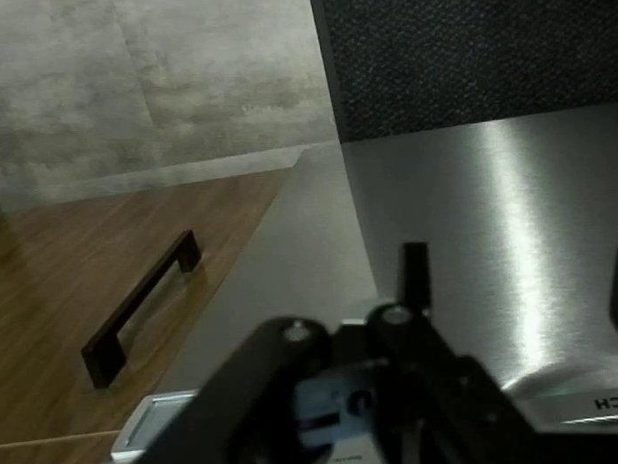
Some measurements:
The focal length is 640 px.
**Question:** Please tell me the depth of the spot at <443, 161> as seen from the camera.
**Answer:** 77.3 centimeters.

**Question:** How far is the drawer handle at pixel <139, 305> from me, looking through this camera?
**Answer:** 56.2 centimeters.

**Question:** Please determine whether the spot at <242, 163> is closer to the camera than the spot at <28, 302>.
**Answer:** Nope.

**Question:** Please report the distance between the lens and the spot at <378, 319>.
**Answer:** 12.4 centimeters.

**Question:** I want to know how far the spot at <2, 122> is from the camera.
**Answer:** 110.1 centimeters.

**Question:** Need the closer of the spot at <29, 228> and the spot at <68, 357> to the camera.
**Answer:** The spot at <68, 357>.

